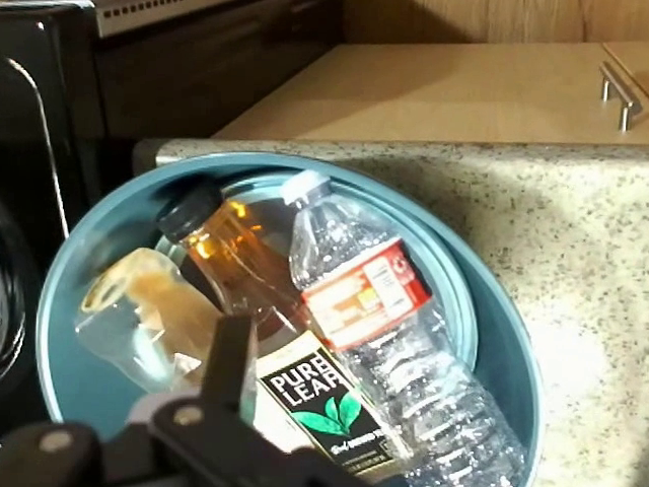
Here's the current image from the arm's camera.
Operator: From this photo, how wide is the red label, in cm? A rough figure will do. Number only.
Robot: 4
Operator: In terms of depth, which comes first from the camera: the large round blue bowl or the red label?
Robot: red label
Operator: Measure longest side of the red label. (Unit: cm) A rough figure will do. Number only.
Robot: 6
